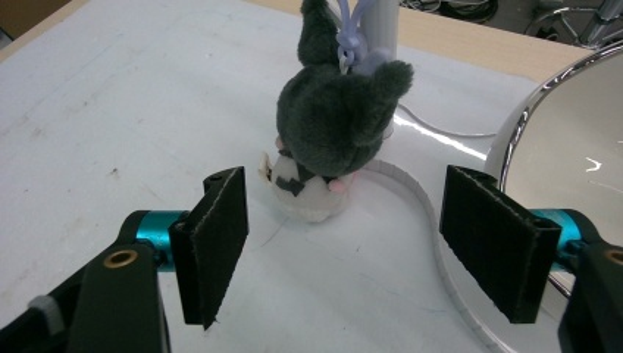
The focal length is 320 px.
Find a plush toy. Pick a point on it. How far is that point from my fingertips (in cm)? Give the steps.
Where the fingertips would meet: at (336, 194), depth: about 11.2 cm
Plush toy: at (338, 99), depth: about 15.4 cm
Ahead = object depth - fingertip depth = 15.4 - 11.2 = 4.2 cm
Right of the fingertips: about 0.4 cm
Down from the fingertips: about -4.3 cm
Distance = sqrt(ahead^2 + right^2 + down^2) = sqrt(4.2^2 + 0.4^2 + (-4.3)^2) = 6.0 cm
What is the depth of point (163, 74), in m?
0.343
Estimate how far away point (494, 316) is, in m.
0.170
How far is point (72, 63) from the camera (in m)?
0.389
